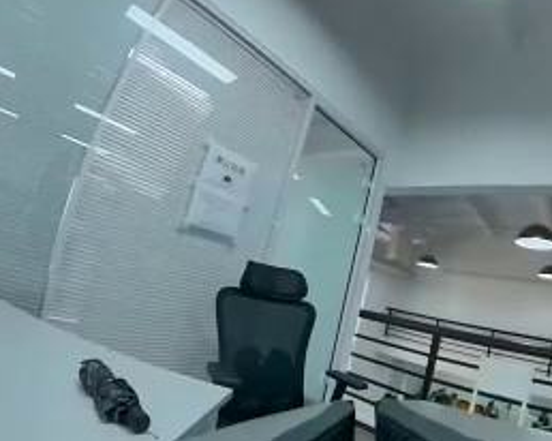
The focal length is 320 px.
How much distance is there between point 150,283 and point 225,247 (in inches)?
17.11

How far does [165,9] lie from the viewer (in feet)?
4.853

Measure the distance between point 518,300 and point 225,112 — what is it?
19.272 ft

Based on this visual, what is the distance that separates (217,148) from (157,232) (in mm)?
521

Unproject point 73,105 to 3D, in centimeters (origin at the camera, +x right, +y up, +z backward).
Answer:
(-85.7, 47.6, -129.0)

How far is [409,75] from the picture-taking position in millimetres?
2921

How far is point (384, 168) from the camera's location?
2.701 meters

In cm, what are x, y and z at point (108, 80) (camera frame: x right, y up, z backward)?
(-75.3, 60.9, -136.7)

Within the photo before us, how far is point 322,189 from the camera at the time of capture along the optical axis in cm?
228.2

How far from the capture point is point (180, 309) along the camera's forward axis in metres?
1.624

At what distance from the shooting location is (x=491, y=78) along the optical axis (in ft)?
7.421

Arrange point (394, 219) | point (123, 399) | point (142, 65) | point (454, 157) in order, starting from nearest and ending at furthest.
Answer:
point (123, 399), point (142, 65), point (454, 157), point (394, 219)

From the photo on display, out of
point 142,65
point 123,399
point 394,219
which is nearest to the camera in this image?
point 123,399

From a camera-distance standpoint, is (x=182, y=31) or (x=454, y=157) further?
(x=454, y=157)

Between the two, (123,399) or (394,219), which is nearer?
(123,399)

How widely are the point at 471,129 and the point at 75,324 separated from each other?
9.447 feet

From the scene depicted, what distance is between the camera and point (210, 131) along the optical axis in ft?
5.558

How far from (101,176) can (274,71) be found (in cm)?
114.4

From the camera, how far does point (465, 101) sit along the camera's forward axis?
2.398 m

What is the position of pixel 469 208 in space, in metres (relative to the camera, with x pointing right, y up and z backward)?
(3.093, 0.235, -4.585)

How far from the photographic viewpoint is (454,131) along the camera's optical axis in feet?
7.849

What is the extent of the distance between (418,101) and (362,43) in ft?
2.619

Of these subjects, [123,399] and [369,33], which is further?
[369,33]
